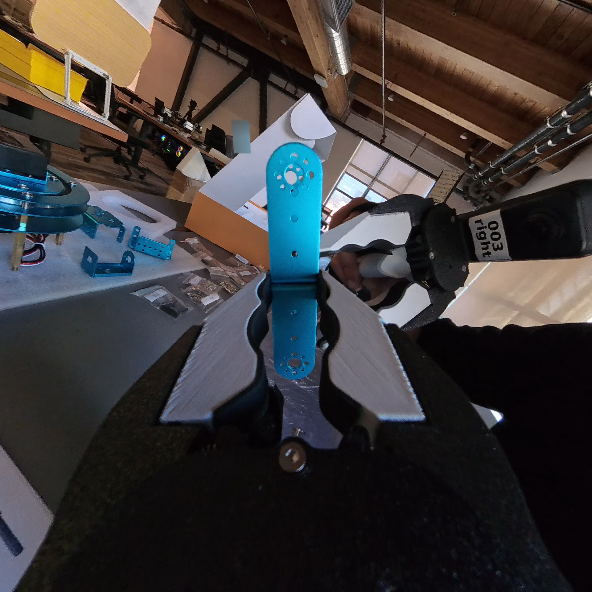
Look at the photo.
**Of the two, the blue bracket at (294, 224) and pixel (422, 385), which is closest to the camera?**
pixel (422, 385)

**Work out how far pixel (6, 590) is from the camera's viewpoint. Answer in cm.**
~10.3 centimeters

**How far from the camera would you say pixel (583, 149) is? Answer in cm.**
~342.2 centimeters

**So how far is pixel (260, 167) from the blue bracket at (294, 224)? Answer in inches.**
~17.8 inches

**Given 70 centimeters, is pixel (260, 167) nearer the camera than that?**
yes

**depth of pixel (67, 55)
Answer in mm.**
~838 millimeters

